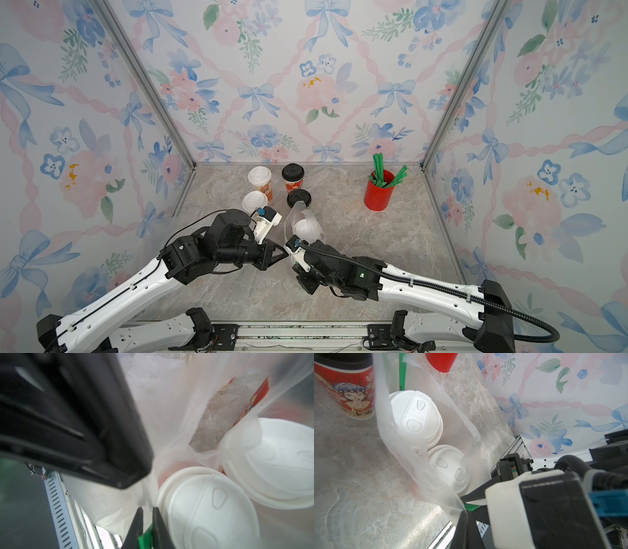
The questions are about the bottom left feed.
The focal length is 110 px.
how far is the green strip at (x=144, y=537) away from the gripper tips about 2.9 centimetres
